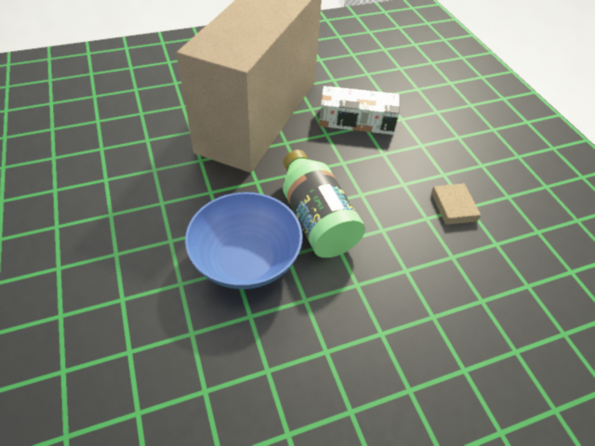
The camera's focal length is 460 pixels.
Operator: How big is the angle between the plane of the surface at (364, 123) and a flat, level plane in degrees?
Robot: 90°
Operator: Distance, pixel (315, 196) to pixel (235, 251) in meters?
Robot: 0.109 m
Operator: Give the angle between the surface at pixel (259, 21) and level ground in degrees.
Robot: 0°
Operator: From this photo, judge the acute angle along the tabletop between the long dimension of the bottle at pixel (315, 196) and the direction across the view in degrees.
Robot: 68°
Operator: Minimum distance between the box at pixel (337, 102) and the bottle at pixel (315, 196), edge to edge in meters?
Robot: 0.098 m
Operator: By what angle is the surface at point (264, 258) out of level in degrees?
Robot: 0°
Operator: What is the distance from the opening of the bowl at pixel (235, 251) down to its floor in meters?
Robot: 0.040 m
